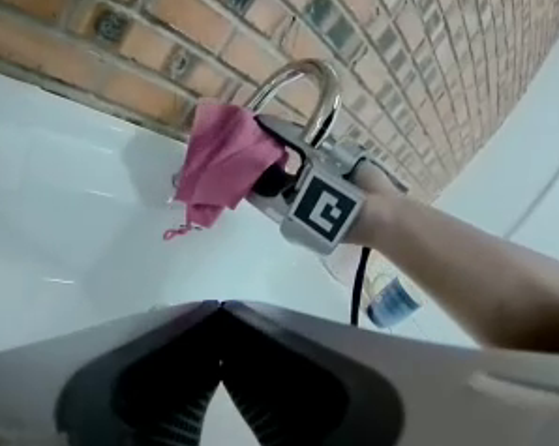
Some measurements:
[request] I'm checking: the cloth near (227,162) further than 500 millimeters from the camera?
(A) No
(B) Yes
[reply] (A) No
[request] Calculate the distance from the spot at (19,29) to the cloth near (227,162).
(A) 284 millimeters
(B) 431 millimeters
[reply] (A) 284 millimeters
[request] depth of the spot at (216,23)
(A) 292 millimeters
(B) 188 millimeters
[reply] (A) 292 millimeters
